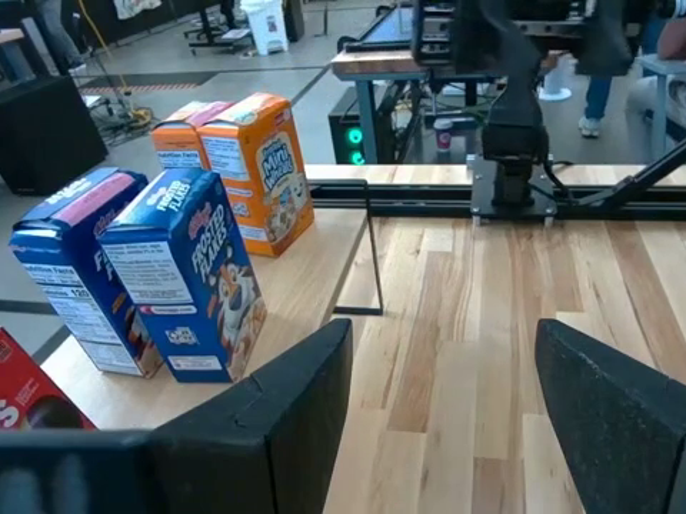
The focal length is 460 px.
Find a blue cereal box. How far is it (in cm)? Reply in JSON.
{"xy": [172, 243], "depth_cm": 24.2}
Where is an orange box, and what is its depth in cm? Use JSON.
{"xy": [175, 137], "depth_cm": 36.4}
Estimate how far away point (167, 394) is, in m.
0.30
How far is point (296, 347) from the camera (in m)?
0.09
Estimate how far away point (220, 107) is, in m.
0.39
